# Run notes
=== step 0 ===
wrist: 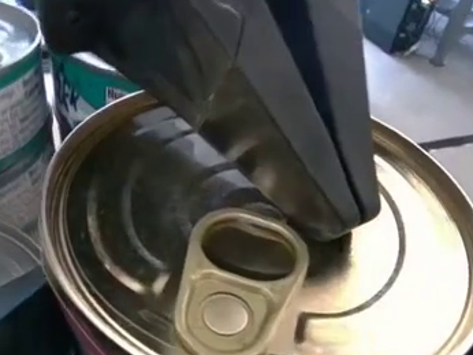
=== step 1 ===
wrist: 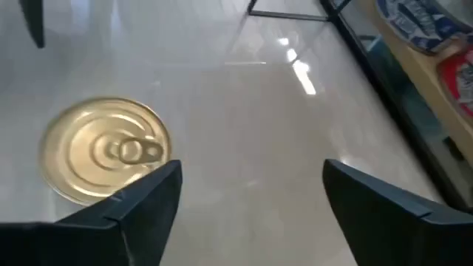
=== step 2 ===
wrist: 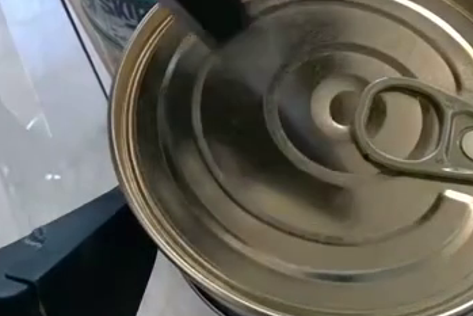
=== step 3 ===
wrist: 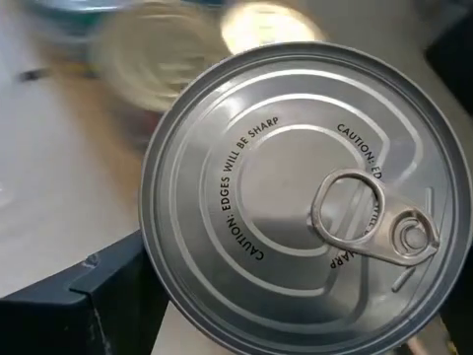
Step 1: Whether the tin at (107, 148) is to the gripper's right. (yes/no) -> no
